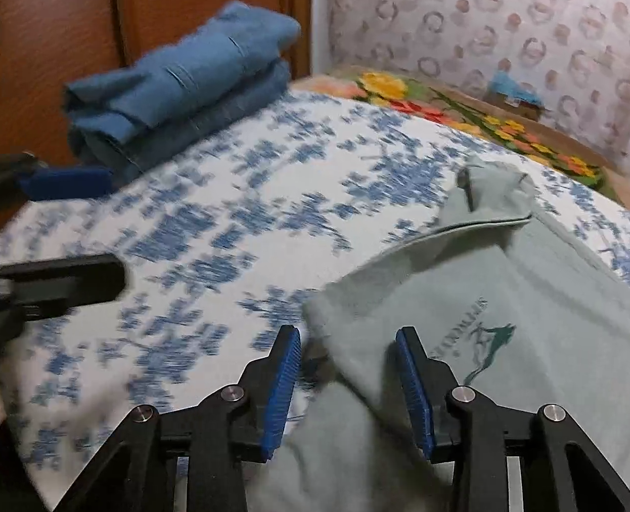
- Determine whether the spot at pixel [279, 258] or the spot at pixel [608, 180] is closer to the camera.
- the spot at pixel [279, 258]
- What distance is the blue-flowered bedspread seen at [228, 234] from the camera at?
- 20.5 centimeters
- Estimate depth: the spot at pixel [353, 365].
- 12.2 centimeters
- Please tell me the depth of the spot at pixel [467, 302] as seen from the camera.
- 13.9 centimeters
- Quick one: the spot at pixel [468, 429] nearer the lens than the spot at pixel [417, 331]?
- yes
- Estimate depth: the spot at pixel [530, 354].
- 12.1 centimeters
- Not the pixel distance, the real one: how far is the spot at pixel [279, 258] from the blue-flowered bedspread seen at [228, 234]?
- 4.2 centimeters
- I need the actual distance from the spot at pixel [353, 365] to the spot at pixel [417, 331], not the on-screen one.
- 3.3 centimeters
